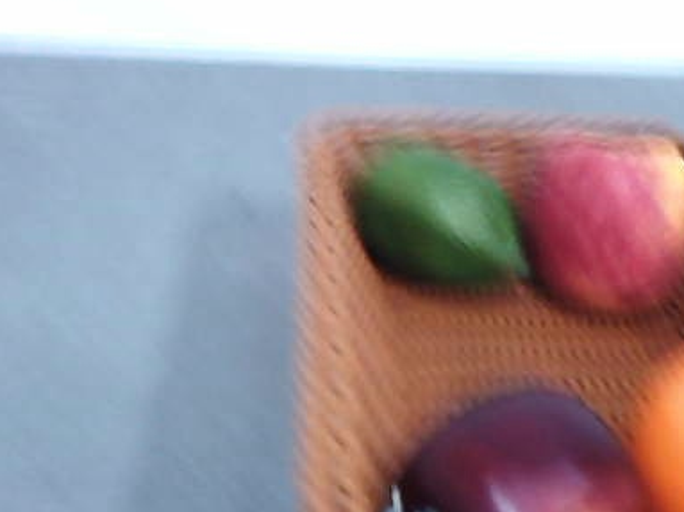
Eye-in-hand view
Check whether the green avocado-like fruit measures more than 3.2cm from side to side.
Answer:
yes
